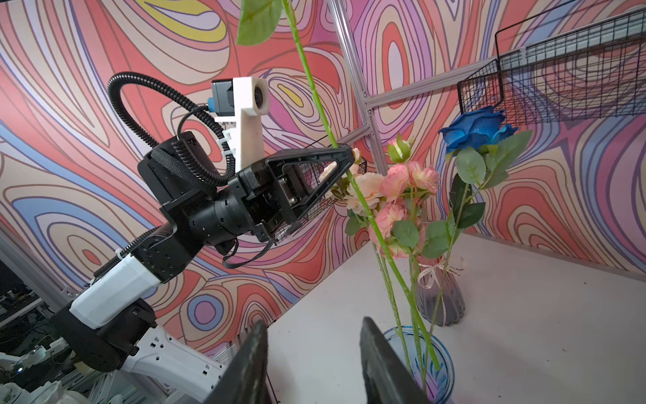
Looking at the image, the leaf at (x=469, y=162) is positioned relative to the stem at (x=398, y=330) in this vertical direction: up.
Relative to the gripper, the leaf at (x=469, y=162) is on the right.
